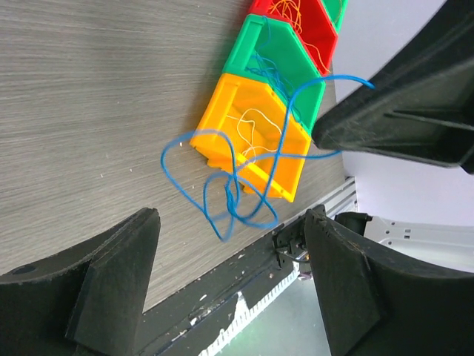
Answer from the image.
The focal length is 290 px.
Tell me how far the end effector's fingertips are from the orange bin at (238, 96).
~12.3 in

